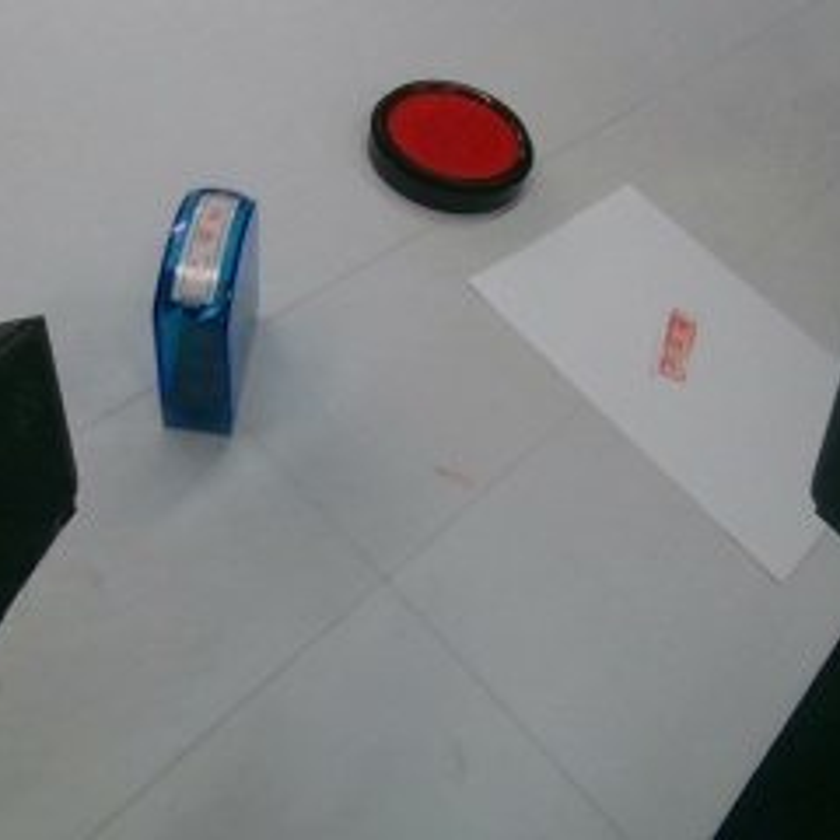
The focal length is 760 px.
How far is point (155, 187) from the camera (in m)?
0.280
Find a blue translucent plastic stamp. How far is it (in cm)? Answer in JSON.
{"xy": [208, 267], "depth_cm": 19.0}
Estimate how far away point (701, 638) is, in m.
0.226
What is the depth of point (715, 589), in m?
0.236
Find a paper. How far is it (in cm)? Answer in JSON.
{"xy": [687, 358], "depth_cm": 28.6}
